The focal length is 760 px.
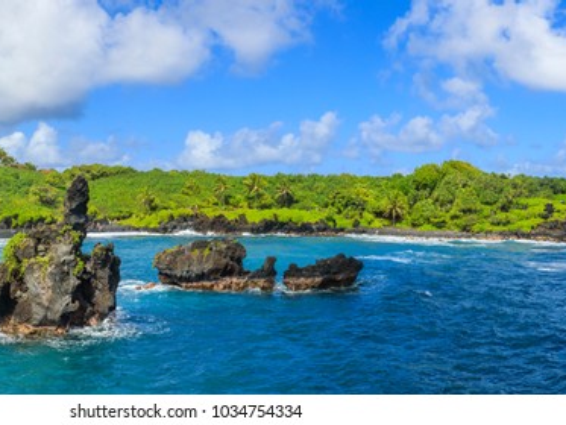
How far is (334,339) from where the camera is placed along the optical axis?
50.5 meters

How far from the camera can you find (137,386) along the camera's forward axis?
37.9 m

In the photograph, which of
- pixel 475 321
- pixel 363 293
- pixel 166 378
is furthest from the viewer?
pixel 363 293

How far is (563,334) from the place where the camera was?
5405 centimetres

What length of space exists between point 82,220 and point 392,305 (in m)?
27.5

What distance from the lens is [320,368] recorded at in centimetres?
4307

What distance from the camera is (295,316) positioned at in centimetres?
5820

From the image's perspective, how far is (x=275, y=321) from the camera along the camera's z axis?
56.0m

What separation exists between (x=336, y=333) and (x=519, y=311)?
699 inches

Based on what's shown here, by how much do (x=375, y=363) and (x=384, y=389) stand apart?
4789 millimetres

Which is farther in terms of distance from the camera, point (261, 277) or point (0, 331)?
point (261, 277)

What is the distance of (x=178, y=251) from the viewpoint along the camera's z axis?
73.2 metres

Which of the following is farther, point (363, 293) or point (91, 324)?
point (363, 293)

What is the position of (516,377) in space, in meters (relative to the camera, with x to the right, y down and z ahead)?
(12.39, 8.85, 42.56)

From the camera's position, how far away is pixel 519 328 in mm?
55565

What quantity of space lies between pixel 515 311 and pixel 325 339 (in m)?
19.3

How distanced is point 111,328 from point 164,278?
74.0 ft

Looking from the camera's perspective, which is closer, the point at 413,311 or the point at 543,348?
the point at 543,348

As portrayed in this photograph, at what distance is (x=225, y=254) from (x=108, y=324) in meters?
22.1

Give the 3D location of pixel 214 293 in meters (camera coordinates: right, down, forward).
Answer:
(-6.24, 7.37, 68.39)

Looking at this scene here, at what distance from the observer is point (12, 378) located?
123 feet

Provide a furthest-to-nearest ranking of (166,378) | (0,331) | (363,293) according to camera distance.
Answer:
1. (363,293)
2. (0,331)
3. (166,378)

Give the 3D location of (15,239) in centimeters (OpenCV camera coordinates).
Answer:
(-1864, 186, 5098)
